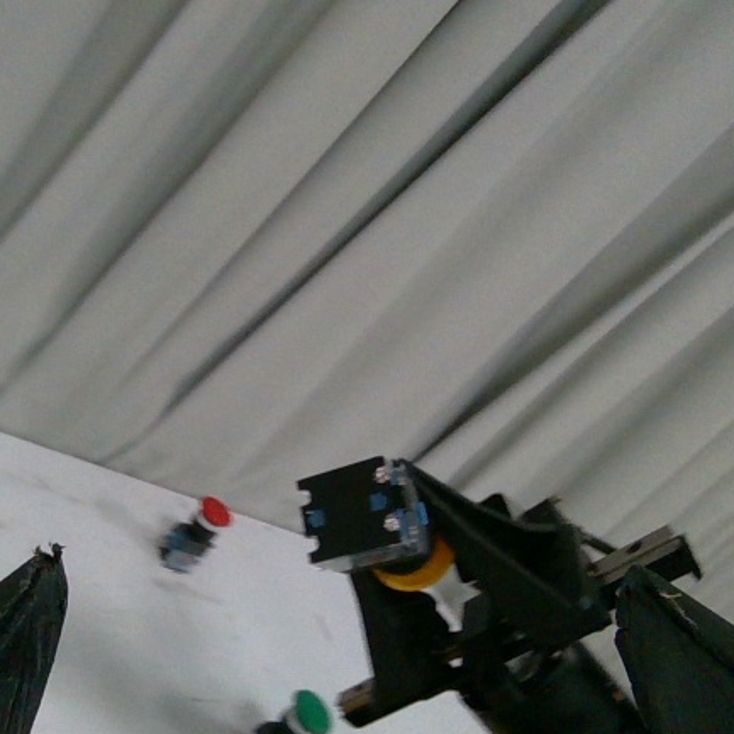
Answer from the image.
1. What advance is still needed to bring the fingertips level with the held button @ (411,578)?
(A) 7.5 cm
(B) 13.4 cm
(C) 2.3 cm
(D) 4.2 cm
B
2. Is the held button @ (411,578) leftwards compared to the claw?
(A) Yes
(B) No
B
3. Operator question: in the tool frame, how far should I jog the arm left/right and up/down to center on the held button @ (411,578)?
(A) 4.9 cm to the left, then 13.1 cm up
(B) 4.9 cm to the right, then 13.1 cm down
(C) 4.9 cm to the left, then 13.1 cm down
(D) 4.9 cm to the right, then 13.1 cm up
B
